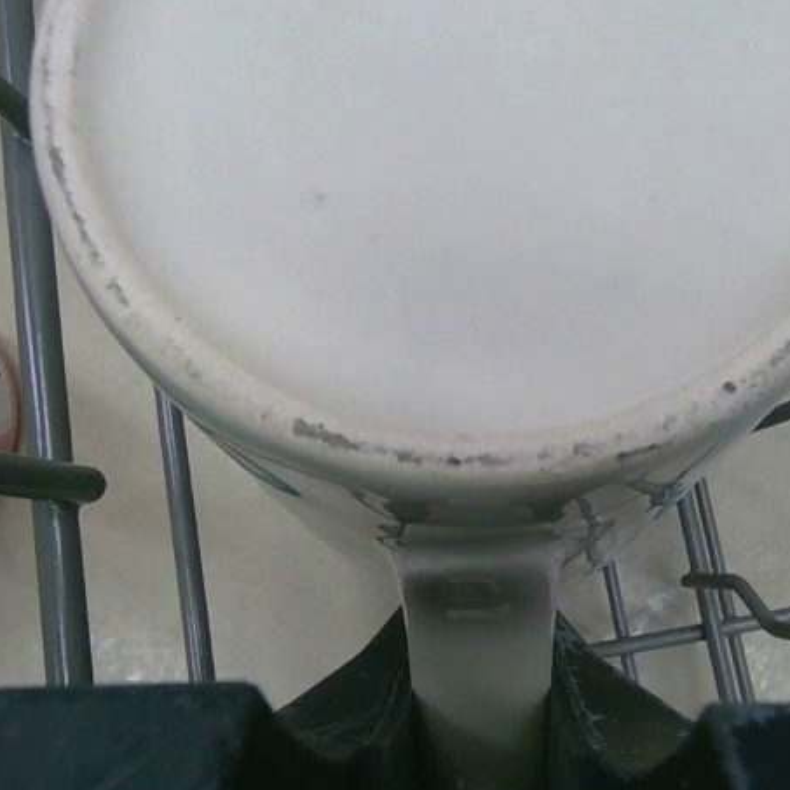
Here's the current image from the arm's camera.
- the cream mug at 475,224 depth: 2.4 inches.
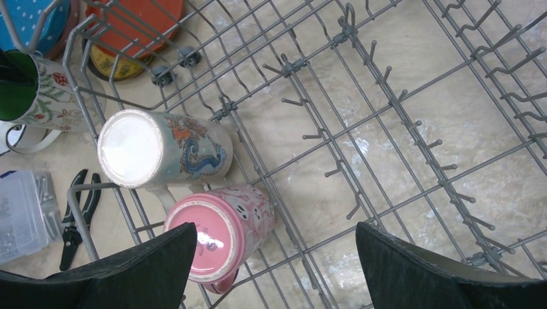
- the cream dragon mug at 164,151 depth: 9.9 inches.
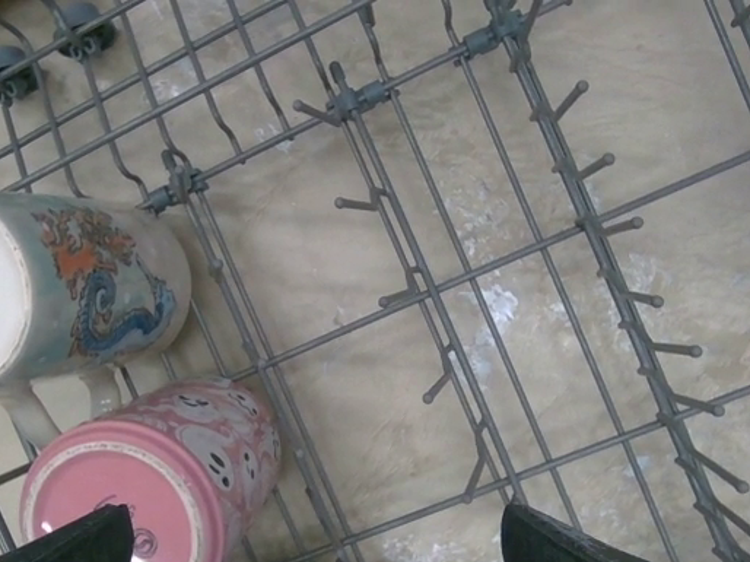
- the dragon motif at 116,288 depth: 10.7 inches.
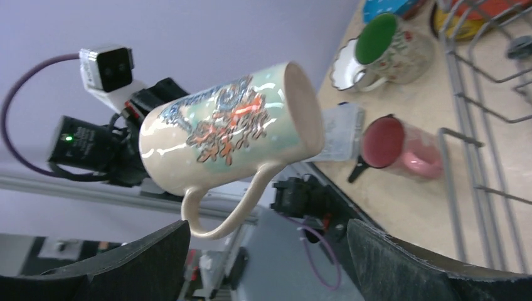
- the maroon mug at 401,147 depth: 15.9 inches.
